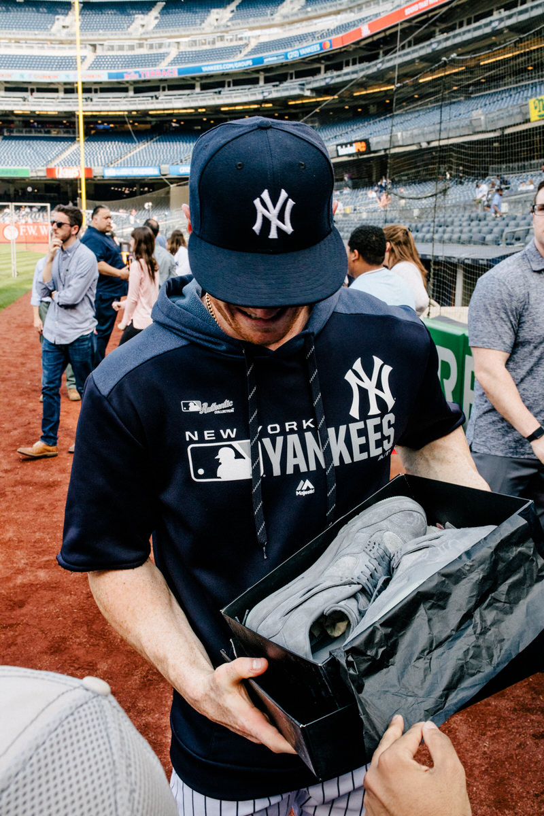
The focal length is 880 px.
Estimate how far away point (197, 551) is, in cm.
117.4
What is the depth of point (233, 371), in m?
1.150
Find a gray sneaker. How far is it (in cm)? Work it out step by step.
Pixel: (339, 581)
Opposite edges: (277, 643), (417, 504)
Size in the image = sqrt((417 - 277)^2 + (643 - 504)^2) = 197 px
Actual size: about 23.9 cm
Distance from the camera = focal length * actual size / size in the image = 880 * 23.9 / 197 = 106.8 cm
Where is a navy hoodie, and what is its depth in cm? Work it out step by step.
Pixel: (209, 457)
Opposite edges: (172, 759), (339, 290)
Size in the image = sqrt((339 - 172)^2 + (759 - 290)^2) = 498 px
Actual size: about 66.7 cm
Distance from the camera = focal length * actual size / size in the image = 880 * 66.7 / 498 = 117.9 cm
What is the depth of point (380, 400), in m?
1.226
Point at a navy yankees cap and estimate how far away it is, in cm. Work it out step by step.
Pixel: (264, 215)
Opposite edges: (247, 118), (281, 304)
Size in the image = sqrt((281 - 247)^2 + (304 - 118)^2) = 189 px
Actual size: about 22.2 cm
Distance from the camera = focal length * actual size / size in the image = 880 * 22.2 / 189 = 103.4 cm
